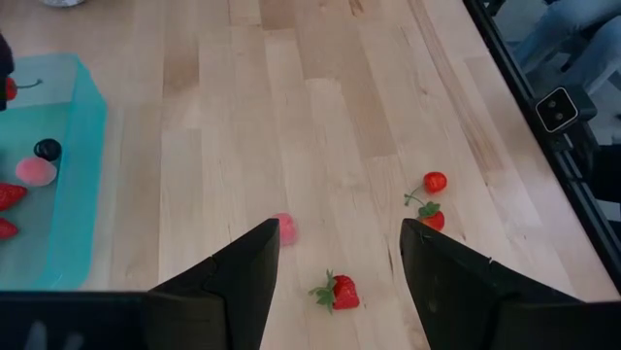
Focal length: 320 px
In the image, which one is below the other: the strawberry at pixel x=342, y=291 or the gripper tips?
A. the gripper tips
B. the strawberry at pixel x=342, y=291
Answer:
B
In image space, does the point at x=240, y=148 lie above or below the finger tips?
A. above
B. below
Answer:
A
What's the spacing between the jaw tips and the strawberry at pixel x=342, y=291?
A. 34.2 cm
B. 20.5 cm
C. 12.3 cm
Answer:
B
